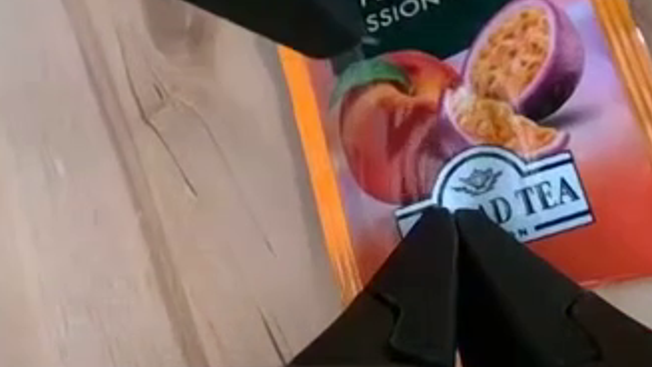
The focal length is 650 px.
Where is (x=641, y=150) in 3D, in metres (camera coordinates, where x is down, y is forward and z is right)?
(-0.005, 0.094, 0.048)

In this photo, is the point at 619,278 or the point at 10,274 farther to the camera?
the point at 10,274

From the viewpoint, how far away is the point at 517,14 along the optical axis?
103mm

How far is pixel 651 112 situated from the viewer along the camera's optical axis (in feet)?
0.309

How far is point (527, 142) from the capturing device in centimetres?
10.1

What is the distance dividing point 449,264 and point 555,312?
0.67 inches

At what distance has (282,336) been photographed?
0.128 m

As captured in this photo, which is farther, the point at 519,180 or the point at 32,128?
the point at 32,128

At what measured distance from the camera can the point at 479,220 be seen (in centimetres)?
9.7

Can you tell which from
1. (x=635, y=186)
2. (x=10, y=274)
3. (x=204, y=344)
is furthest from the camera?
(x=10, y=274)

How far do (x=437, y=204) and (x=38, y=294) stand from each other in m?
0.101

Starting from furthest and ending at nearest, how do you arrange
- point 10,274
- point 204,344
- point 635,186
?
point 10,274
point 204,344
point 635,186

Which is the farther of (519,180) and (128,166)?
(128,166)

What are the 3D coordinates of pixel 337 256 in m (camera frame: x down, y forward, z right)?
(0.013, 0.119, 0.003)

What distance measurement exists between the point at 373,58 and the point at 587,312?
63 millimetres

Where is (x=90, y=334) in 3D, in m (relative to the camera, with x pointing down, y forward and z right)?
(0.032, 0.151, -0.051)

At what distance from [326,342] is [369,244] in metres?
0.051

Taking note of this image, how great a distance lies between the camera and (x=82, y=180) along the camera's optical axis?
155mm

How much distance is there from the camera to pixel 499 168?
10.3 cm

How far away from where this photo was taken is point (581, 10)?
9.9 centimetres

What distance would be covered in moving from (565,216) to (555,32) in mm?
30

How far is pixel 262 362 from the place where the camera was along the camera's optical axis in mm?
130

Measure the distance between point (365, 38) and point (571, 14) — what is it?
0.037 m
